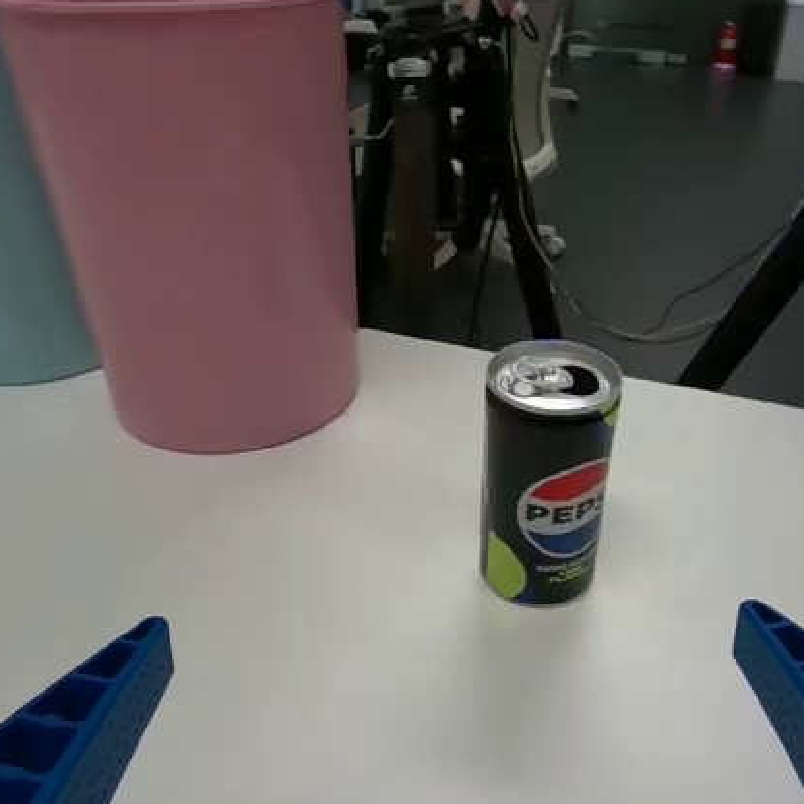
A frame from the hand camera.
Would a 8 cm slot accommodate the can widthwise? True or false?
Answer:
true
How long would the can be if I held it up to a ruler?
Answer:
11.4 cm.
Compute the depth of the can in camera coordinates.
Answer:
Roughly 28.7 cm from the viewpoint.
